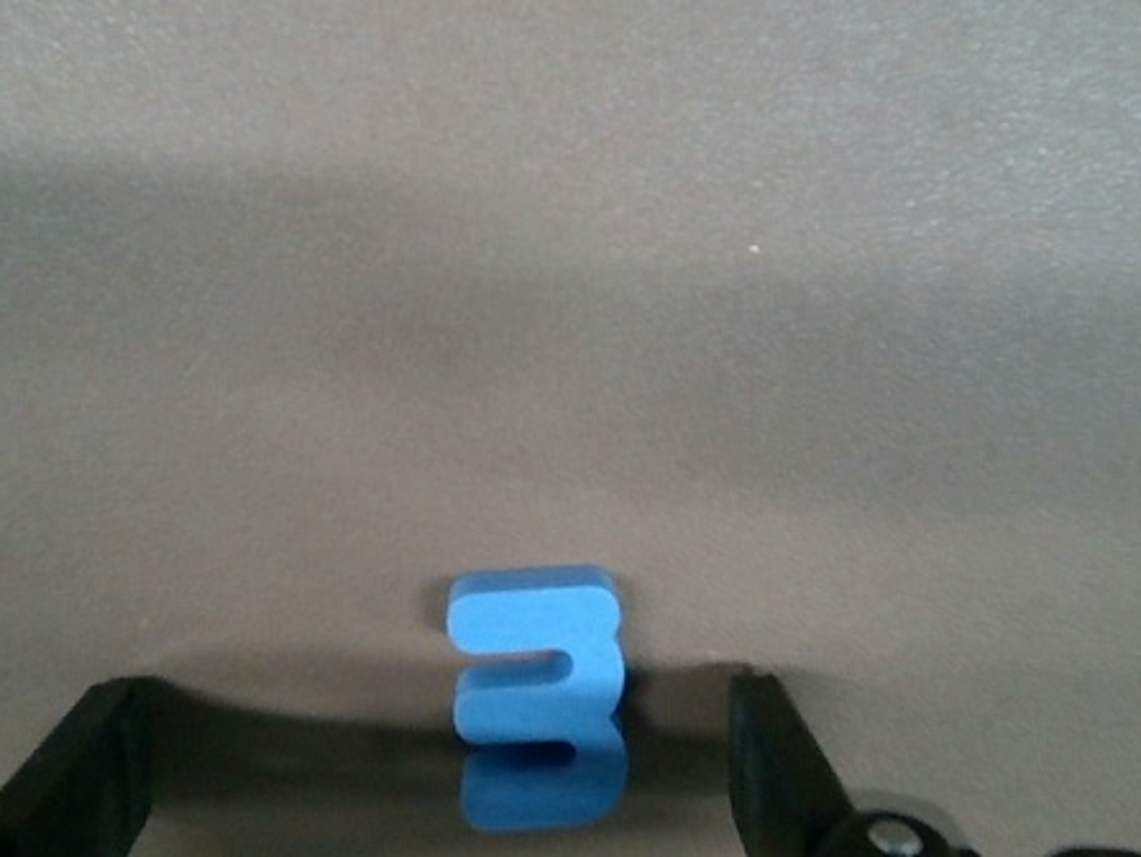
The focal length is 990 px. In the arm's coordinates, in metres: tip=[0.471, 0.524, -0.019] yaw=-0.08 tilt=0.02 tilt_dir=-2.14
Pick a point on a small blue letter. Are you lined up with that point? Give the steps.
Small blue letter: pixel (543, 668)
Where the gripper would land: (439, 692)
Error right in the picture: about 0.017 m
Error up in the picture: about 0.013 m
Picture right, in the arm's axes = (cos(yaw), sin(yaw)) = (cos(-0.08), sin(-0.08)) = (0.997, -0.080)
Picture up, in the arm's axes = (-sin(yaw), cos(yaw)) = (0.080, 0.997)
Move = error right * picture right + error up * picture up = 0.017 * (0.997, -0.080) + 0.013 * (0.080, 0.997) = (0.018, 0.012) m
Goal = tip + move = (0.471, 0.524) + (0.018, 0.012) = (0.489, 0.536) m
Distance to move = sqrt(0.018^2 + 0.012^2) = 0.022 m
Lined up (within 0.02 m)? 0.022 >= 0.02, so no
